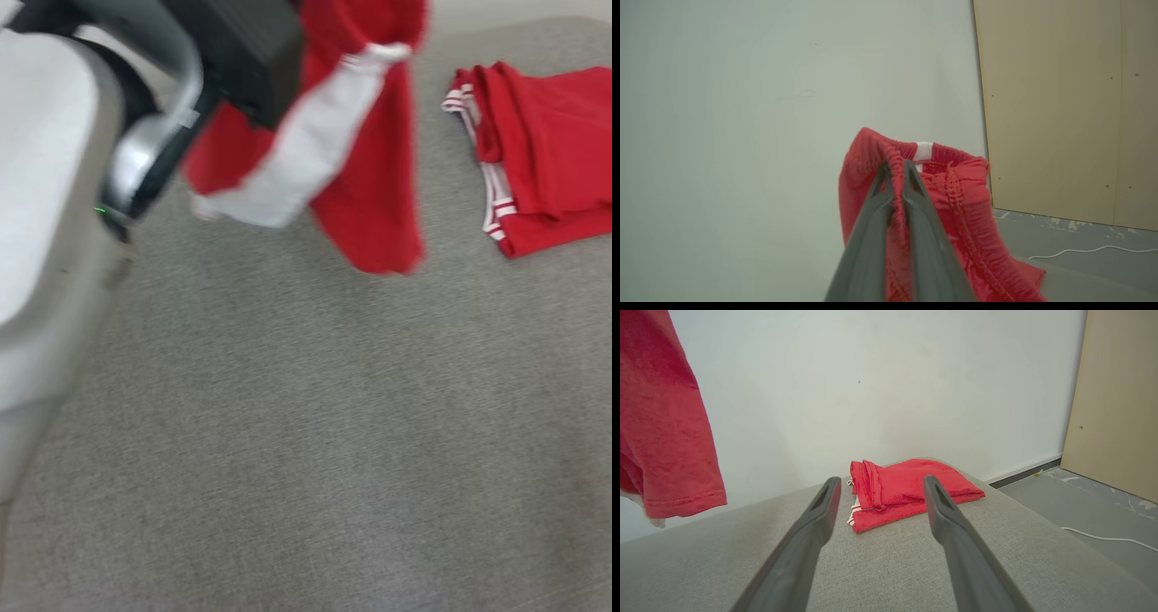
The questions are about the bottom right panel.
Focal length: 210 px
Prompt: In terms of distance from the camera, does the surface at (920,380) exceed the surface at (1101,440)? (yes/no)
Response: No.

Prompt: whether the surface at (1017,535) is farther from the viewer than the surface at (1049,363)
(yes/no)
Response: No.

Prompt: Assess if the surface at (1102,423) is at a larger distance from the camera than the surface at (860,438). (yes/no)
Response: Yes.

Prompt: how far away is the surface at (1118,411) from the camera in this shot
[centimeters]
Response: 74.6 cm.

Prompt: Give an estimate of the distance between the surface at (860,438) and the surface at (1049,363). [centimeters]
Response: 76.0 cm.

